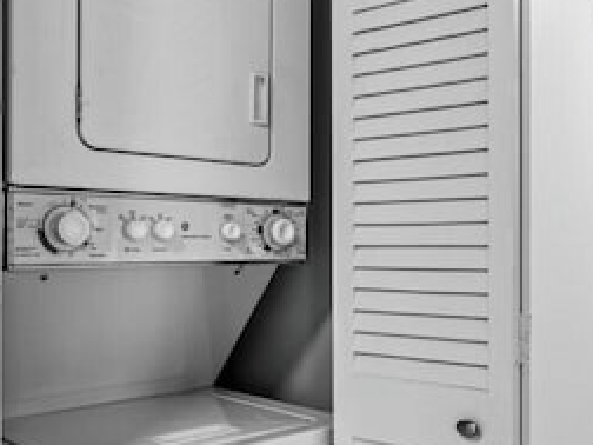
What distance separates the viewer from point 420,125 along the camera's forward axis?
4.07 feet

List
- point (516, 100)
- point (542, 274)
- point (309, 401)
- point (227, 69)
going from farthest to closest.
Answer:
point (542, 274) > point (309, 401) > point (227, 69) > point (516, 100)

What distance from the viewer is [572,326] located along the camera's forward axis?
215cm

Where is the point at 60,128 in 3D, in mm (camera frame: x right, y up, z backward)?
(-350, 140, -1224)

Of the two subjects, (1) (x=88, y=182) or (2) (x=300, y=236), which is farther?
(2) (x=300, y=236)

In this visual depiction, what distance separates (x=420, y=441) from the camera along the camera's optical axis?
125 centimetres

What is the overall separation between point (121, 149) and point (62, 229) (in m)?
0.16

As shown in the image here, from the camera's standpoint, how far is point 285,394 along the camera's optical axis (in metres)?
1.77

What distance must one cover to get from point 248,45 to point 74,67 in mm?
345

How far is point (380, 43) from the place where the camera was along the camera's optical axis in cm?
130

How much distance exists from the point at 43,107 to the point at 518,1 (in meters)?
0.71

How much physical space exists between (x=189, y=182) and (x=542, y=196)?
41.6 inches

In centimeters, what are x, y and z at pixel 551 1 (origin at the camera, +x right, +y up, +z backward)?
(69, 59, -208)

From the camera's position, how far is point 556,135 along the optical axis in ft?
6.86

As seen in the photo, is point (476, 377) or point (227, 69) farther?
point (227, 69)

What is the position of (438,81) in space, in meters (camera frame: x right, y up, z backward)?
(0.22, 0.22, -1.21)

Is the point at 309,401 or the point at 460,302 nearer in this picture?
the point at 460,302

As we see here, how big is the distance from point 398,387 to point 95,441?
518 mm

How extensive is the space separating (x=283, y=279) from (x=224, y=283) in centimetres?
16

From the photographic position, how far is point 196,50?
1.39 m

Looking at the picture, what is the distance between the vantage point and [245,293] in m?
1.70

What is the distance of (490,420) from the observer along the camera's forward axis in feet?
3.78

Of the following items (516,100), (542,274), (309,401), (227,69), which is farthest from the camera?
(542,274)
